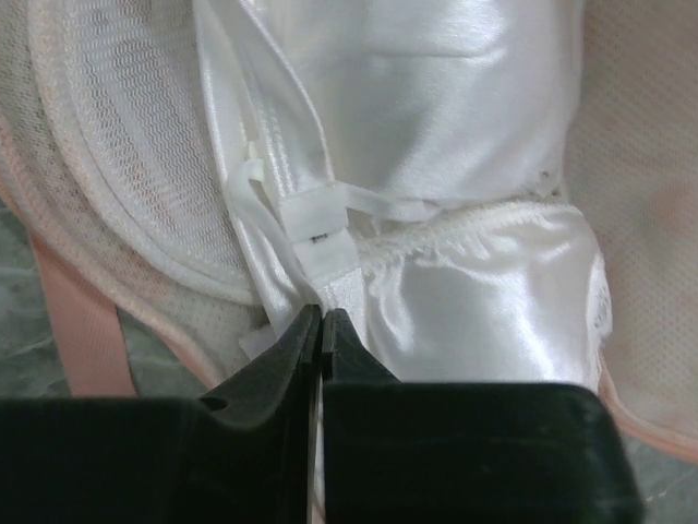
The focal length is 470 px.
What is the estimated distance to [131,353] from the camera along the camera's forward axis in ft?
0.523

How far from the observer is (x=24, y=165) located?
0.351ft

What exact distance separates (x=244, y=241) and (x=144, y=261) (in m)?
0.028

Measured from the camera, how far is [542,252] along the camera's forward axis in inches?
6.75

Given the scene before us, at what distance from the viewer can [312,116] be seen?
12.5cm

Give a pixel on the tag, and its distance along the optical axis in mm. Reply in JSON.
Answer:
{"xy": [317, 218], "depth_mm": 139}

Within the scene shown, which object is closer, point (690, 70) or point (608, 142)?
point (690, 70)

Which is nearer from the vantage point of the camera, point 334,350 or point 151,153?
point 334,350

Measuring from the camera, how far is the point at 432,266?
0.157m

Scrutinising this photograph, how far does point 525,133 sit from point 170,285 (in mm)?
115

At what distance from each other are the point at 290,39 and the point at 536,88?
7.0 centimetres

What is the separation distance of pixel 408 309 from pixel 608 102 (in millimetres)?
111

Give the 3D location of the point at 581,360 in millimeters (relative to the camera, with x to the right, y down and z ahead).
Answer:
(93, 40, 190)

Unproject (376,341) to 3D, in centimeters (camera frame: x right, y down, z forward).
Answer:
(0.9, 2.6, 15.9)

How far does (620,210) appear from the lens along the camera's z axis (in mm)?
201

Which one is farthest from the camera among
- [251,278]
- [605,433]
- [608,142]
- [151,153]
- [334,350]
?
[608,142]

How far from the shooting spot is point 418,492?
0.030 meters

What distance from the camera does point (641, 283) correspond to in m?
0.215
